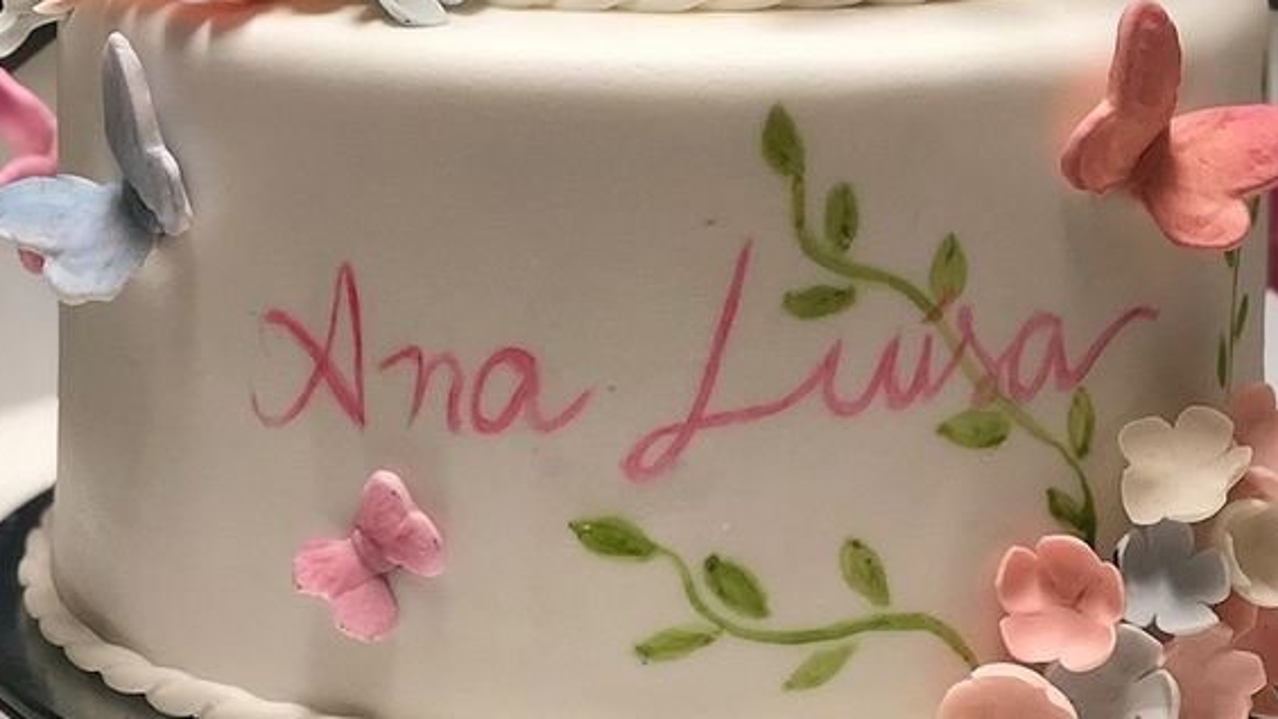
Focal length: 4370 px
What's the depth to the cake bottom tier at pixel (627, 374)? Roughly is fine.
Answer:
Its depth is about 69 centimetres.
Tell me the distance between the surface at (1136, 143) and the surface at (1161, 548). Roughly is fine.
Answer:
I get 7 centimetres.
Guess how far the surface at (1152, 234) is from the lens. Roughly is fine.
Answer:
72 centimetres, roughly.
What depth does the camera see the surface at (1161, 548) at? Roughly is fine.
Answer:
About 72 centimetres from the camera.
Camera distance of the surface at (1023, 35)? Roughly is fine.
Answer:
71 centimetres or so.
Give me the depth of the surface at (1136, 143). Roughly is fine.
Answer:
It's about 71 centimetres away.
